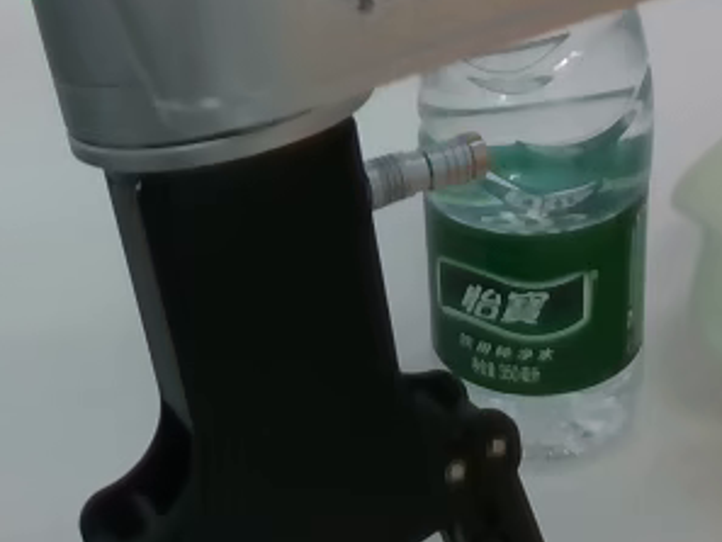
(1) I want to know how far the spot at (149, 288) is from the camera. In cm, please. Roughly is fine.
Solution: approximately 25 cm
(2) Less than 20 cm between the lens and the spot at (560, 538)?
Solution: no
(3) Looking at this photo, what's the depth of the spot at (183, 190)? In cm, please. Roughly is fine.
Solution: approximately 24 cm
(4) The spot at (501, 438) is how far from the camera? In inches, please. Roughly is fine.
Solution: approximately 12 in
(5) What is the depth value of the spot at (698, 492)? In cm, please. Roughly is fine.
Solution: approximately 42 cm
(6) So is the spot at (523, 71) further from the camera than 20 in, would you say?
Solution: no
